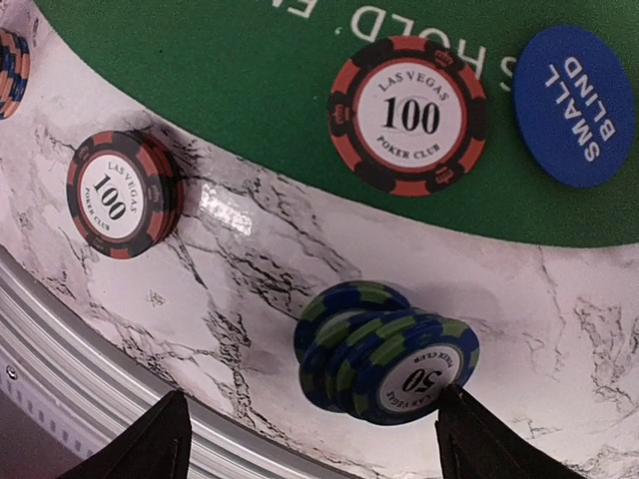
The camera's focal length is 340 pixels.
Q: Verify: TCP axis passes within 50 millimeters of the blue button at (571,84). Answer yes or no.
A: No.
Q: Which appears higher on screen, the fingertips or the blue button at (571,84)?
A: The blue button at (571,84).
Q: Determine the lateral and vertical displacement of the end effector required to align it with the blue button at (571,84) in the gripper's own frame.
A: 73 millimeters right, 95 millimeters up.
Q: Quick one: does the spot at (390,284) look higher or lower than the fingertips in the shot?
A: Higher.
